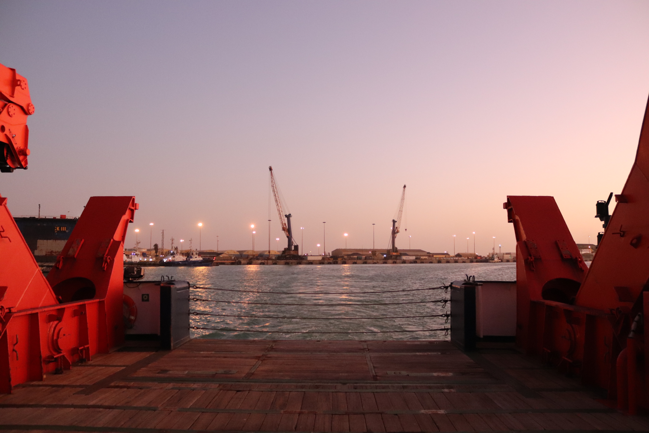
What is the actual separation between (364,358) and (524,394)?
2368 millimetres

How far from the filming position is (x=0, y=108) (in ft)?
15.8

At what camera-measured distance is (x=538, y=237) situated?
6793 millimetres

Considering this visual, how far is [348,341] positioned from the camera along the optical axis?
7.39 meters

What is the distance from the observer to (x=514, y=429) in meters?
3.62

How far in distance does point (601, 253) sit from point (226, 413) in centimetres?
499

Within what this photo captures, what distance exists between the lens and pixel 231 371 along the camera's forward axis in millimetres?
5453

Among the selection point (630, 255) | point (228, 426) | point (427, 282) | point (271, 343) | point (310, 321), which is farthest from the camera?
point (427, 282)

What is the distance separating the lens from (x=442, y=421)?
3789mm

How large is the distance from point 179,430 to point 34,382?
9.17 ft

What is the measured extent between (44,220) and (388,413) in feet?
293

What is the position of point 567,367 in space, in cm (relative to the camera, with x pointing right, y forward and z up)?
(332, 519, -205)

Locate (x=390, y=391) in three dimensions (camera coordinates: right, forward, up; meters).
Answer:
(0.80, 4.66, -2.14)

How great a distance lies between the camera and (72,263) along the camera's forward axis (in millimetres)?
6766

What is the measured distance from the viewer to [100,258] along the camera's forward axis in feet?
22.3

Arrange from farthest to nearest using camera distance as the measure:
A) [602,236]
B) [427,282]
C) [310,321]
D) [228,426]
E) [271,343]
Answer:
1. [427,282]
2. [310,321]
3. [271,343]
4. [602,236]
5. [228,426]

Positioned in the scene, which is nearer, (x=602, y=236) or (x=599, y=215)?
(x=602, y=236)

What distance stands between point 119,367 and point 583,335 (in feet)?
21.4

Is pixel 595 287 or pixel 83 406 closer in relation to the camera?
pixel 83 406

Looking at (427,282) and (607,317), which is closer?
(607,317)

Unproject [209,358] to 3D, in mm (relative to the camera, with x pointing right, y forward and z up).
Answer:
(-1867, 6156, -2301)

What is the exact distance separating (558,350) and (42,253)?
8776 centimetres

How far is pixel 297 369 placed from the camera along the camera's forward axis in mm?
5570
